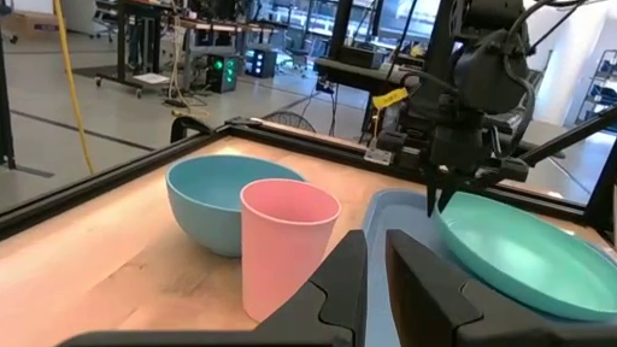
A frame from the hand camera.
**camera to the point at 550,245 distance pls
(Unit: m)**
approx. 0.526 meters

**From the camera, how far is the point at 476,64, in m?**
approx. 0.372 meters

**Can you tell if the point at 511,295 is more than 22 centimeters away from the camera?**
yes

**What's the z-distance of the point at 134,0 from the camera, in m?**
approx. 4.002 meters

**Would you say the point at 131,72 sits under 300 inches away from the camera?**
yes

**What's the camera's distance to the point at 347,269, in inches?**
approx. 3.1 inches

